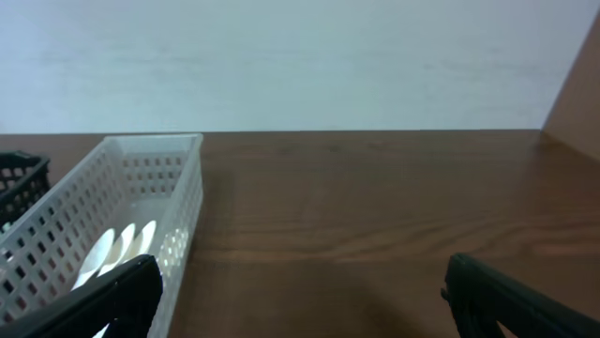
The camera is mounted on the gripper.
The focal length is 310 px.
Left or right of the gripper: the white basket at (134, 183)? -> I'd say left.
left/right distance from the fingertips to the white spoon at (95, 259)
I need it in m. -> It's 0.21 m left.
Which side of the fingers is the black container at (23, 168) on, and how far over, in m? -> Should be 0.31 m left.
how far ahead along the gripper direction is the white basket
I need it in m. -> It's 0.28 m.
What is the remaining forward travel for the fingers to reach the white spoon at (95, 259), in m? -> Approx. 0.17 m.
Camera-to-black container range, in m? -> Maybe 0.34 m.
